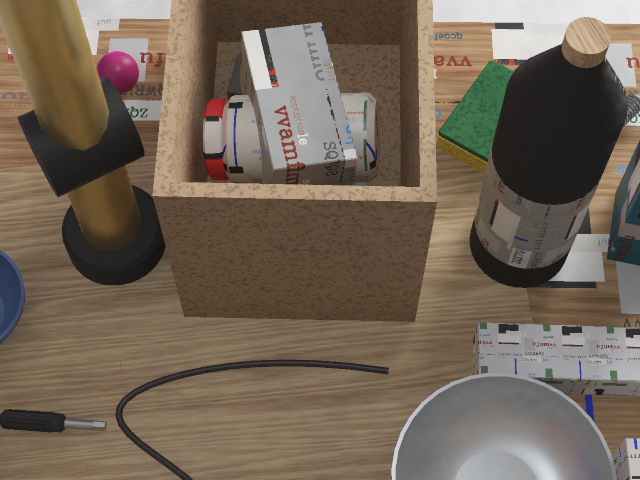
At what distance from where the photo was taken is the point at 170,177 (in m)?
0.850

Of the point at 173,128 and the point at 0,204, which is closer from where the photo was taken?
the point at 173,128

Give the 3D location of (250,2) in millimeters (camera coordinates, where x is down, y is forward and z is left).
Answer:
(-220, 1110, 64)

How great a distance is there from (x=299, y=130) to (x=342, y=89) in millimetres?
239

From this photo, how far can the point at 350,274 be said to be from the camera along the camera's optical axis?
0.954 m

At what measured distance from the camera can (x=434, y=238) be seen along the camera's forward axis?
1.074 metres

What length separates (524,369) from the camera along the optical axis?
980 mm

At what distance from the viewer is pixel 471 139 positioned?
1.087 meters

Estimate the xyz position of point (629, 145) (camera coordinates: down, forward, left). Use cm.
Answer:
(-8.8, 111.9, -28.9)

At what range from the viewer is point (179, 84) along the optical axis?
887mm

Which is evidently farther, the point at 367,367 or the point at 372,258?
the point at 367,367

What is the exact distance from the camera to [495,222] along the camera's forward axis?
0.977 meters

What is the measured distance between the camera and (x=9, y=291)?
1039mm

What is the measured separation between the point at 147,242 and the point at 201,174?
0.076 m

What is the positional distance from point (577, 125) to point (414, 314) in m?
0.259

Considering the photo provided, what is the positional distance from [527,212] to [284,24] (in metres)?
0.338

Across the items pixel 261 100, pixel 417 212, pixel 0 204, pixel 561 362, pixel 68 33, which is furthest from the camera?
pixel 0 204

